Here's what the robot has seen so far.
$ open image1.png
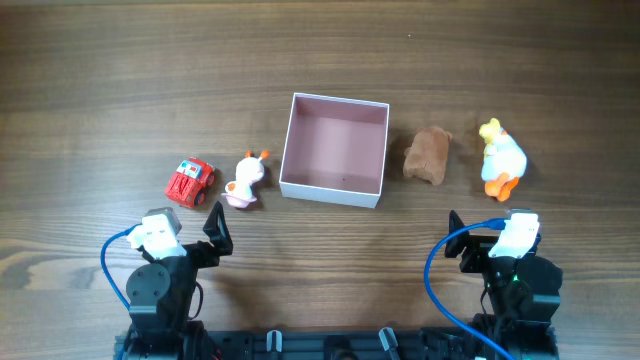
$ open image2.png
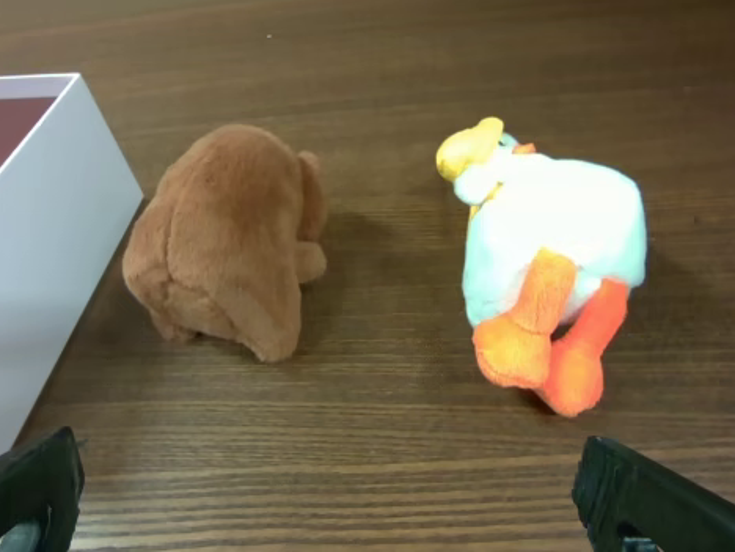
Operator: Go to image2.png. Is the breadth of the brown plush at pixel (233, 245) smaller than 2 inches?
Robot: no
